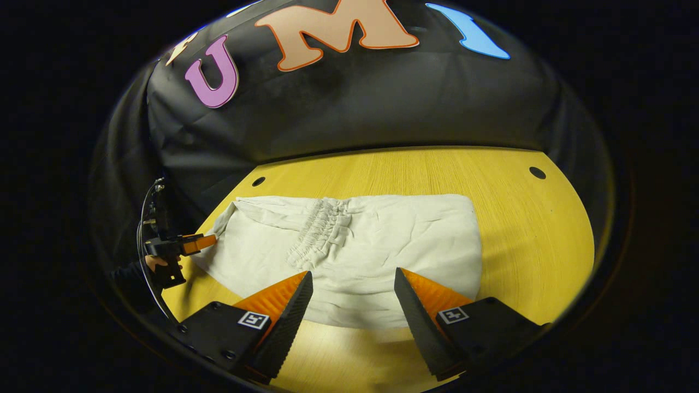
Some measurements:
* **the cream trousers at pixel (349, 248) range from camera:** 25.3 centimeters
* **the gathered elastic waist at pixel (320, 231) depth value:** 25.9 centimeters
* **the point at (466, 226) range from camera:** 20.9 centimeters
